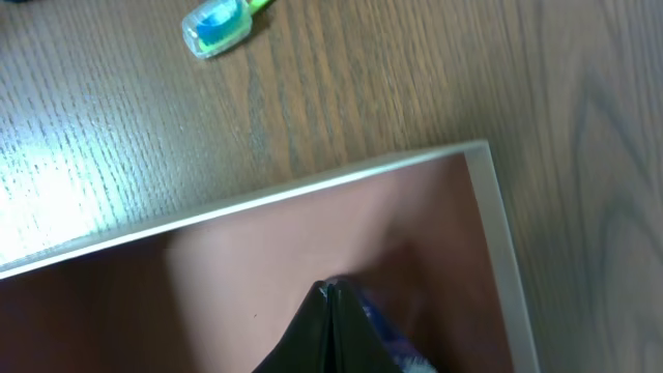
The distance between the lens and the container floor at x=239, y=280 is 19.5 centimetres.
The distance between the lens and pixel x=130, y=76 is 18.0 centimetres.
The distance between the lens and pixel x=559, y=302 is 25.0 centimetres.
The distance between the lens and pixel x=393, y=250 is 21.6 centimetres.
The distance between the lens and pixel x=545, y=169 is 24.3 centimetres.
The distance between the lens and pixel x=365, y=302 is 21.1 centimetres.
